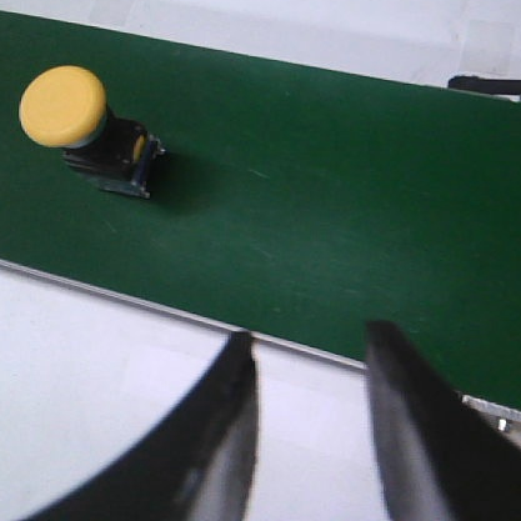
Query: Report the yellow button at (64, 103)'s offset above or below the gripper's aim line in the gripper's own frame. Answer in a sentence.
Result: Relative to where the jaws point in the wrist view, the yellow button at (64, 103) is 0.8 inches up.
Query: how much further does the gripper need to advance to be level with the yellow button at (64, 103)
Answer in a sentence.
Result: Depth-wise, along the approach, the yellow button at (64, 103) lies in front of the fingers by 6.5 inches.
Query: What is the lateral distance, with direction, from the gripper tips to the yellow button at (64, 103)? Answer in a sentence.
Result: The left/right displacement of the yellow button at (64, 103) relative to the tool tip is 4.2 inches to the left.
